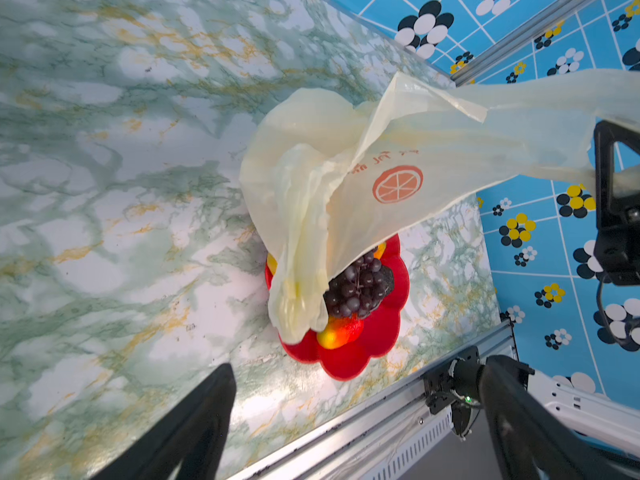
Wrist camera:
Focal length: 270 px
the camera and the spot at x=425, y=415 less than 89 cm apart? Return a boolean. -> true
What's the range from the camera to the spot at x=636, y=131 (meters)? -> 0.153 m
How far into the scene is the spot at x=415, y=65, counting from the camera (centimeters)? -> 67.6 cm
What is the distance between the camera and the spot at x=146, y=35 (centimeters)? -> 35.2 cm
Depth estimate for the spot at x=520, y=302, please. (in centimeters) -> 70.9 cm
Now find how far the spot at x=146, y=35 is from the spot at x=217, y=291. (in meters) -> 0.308 m
